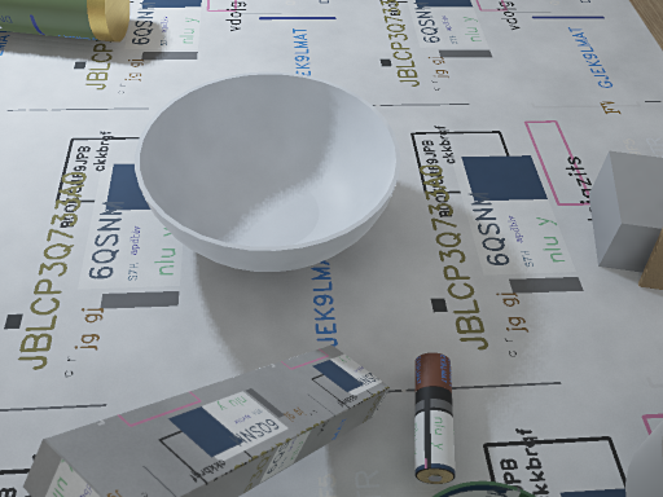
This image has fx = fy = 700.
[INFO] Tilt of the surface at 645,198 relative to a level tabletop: 0°
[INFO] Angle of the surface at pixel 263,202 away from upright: 90°
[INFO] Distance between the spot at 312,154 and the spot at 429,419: 22.6 centimetres
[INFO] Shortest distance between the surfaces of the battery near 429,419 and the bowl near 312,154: 7.8 centimetres
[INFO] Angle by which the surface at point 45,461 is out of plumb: 39°
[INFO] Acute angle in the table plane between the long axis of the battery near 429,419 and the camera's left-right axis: 86°
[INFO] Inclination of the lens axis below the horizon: 50°
